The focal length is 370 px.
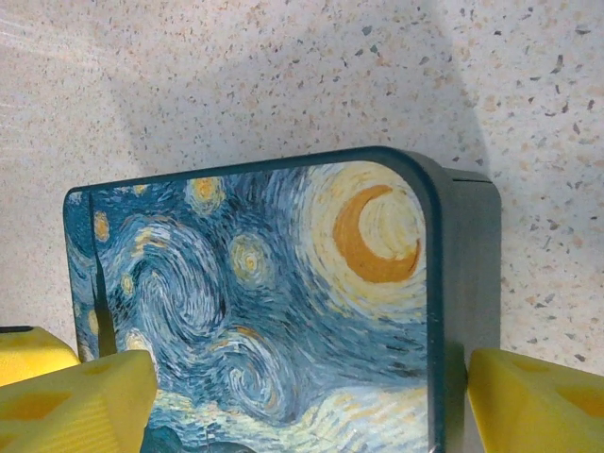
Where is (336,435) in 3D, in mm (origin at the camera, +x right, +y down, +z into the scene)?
(8, 50, 90)

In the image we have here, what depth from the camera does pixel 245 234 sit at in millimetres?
101

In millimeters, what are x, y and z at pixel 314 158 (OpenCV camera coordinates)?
(3, -17, 86)

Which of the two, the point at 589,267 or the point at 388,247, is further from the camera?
the point at 589,267

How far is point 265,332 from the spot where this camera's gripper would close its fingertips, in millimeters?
15

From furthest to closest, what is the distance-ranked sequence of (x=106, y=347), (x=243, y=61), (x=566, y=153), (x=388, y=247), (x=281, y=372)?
(x=243, y=61)
(x=106, y=347)
(x=566, y=153)
(x=281, y=372)
(x=388, y=247)

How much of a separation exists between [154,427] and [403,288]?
0.119 m

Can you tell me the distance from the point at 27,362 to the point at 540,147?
229 millimetres

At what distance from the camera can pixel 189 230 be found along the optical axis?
11.6cm

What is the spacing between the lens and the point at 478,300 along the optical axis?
10.2 cm

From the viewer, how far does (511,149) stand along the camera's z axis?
128mm

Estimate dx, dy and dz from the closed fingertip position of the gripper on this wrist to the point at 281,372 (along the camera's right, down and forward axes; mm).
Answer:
(-7, 3, 5)

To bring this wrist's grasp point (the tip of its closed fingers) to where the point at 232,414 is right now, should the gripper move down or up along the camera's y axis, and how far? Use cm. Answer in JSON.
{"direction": "down", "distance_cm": 2.2}

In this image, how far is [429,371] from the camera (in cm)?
7.4

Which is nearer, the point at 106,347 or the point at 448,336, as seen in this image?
the point at 448,336

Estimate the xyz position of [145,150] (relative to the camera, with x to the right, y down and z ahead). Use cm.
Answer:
(-11.0, -5.6, 25.8)

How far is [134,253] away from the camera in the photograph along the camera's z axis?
13.6 cm

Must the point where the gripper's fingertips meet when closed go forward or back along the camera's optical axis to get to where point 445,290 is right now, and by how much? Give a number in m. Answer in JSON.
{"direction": "back", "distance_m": 0.018}

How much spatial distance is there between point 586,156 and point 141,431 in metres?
0.150

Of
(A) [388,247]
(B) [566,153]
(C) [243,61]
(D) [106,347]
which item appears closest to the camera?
(A) [388,247]

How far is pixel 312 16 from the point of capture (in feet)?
0.554

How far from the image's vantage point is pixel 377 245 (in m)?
0.078

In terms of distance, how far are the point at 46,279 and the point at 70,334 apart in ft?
0.226

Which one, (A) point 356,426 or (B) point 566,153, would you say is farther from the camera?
(B) point 566,153

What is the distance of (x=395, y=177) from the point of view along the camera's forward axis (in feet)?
0.245

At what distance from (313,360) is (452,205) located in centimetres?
4.9

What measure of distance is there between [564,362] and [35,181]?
1.514 ft
